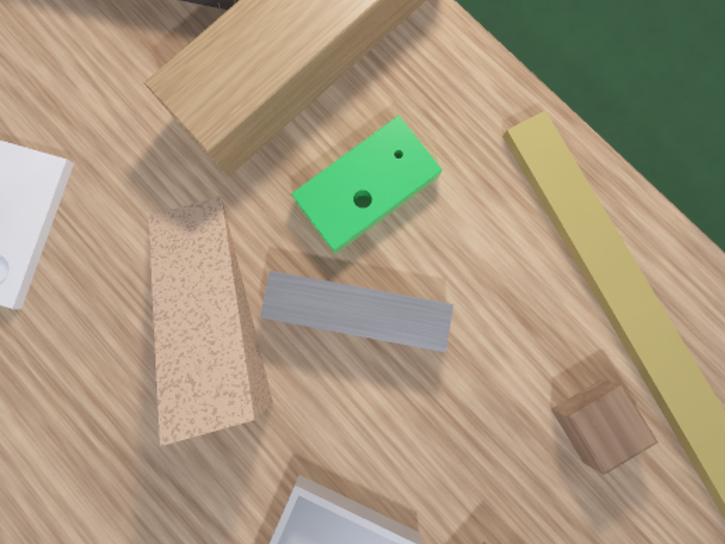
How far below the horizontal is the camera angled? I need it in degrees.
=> 85°
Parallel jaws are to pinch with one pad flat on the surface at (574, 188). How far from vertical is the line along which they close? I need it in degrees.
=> 0°
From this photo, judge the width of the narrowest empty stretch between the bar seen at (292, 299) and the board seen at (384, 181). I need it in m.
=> 0.015 m
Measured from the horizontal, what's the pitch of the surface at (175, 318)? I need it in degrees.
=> 29°
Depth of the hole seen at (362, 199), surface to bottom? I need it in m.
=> 0.016 m
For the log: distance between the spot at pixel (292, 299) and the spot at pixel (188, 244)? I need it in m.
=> 0.062 m
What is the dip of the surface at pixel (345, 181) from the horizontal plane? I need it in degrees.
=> 0°
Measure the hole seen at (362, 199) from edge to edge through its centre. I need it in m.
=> 0.010 m
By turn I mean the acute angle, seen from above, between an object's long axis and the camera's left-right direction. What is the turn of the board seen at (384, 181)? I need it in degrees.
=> 37°
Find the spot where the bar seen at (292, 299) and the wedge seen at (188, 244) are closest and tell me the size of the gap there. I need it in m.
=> 0.007 m
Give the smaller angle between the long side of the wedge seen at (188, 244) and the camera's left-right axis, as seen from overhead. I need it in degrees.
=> 74°
